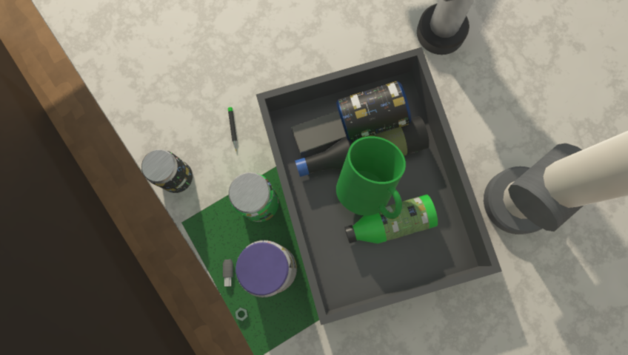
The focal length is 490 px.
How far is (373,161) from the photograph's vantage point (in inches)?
32.64

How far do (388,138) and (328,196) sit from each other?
149mm

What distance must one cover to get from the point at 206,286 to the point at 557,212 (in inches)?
45.93

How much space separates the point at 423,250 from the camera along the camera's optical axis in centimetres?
85.7

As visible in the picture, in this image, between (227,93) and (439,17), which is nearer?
(439,17)

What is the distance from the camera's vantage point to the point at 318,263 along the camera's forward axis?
859 mm

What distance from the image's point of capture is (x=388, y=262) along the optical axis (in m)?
0.85

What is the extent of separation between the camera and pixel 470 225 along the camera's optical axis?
0.83 metres

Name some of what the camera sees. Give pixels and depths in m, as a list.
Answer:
- can (374, 111): 0.782 m
- jar (166, 171): 0.794 m
- plug (227, 272): 0.850 m

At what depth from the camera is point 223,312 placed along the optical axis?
1.55 m

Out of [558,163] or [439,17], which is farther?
[439,17]

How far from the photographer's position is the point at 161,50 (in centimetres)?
94.6

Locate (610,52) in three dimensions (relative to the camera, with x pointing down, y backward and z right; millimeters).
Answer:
(-236, -918, 557)

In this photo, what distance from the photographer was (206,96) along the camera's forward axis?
3.037 ft

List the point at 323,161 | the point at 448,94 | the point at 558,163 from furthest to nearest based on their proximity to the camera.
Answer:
the point at 448,94
the point at 323,161
the point at 558,163

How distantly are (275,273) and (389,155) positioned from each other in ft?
0.87

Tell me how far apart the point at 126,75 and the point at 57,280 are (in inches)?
18.75

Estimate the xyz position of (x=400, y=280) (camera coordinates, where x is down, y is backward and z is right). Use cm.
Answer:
(17.9, -84.9, 15.0)
